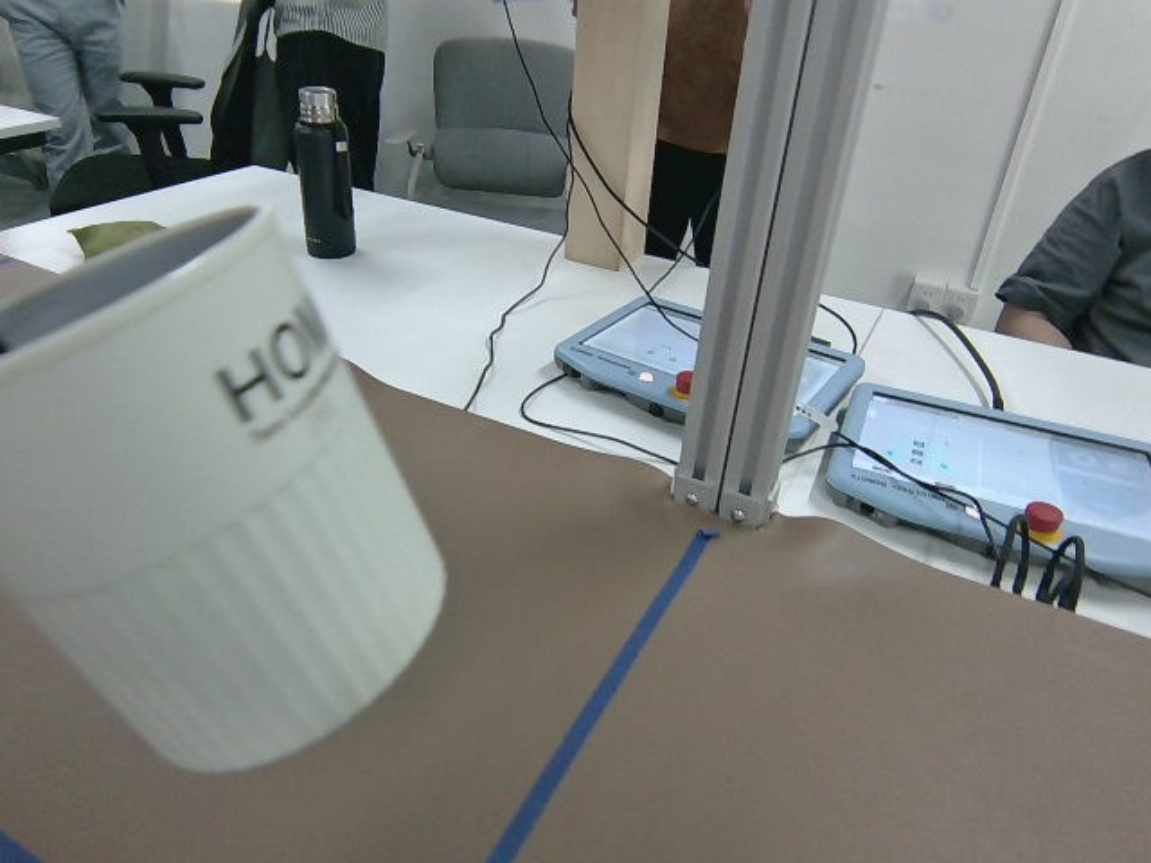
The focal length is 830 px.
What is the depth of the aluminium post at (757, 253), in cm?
46.2
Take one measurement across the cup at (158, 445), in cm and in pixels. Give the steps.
Actual size ≈ 10.7 cm
Endpoints: (71, 272), (308, 745)
Size in the image = sqrt((308 - 71)^2 + (745 - 272)^2) = 529 px
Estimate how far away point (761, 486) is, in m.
0.539
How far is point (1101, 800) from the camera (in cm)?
39.4
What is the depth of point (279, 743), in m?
0.162
